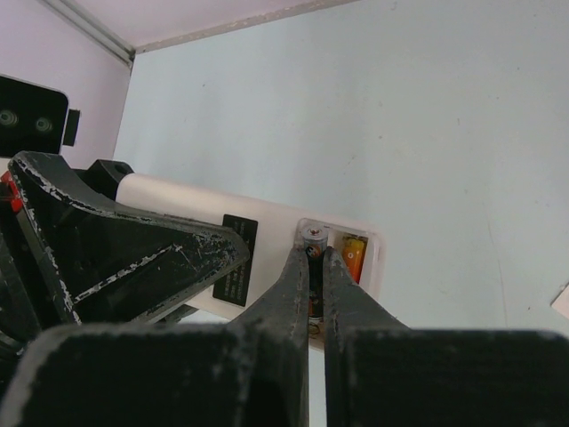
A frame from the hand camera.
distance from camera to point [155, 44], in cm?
82.4 centimetres.

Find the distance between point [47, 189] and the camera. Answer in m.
0.180 metres.

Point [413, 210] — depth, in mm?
481 millimetres.

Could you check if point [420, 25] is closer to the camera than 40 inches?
Yes.

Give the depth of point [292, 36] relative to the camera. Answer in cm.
65.6 centimetres.

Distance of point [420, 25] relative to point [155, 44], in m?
0.549 metres.

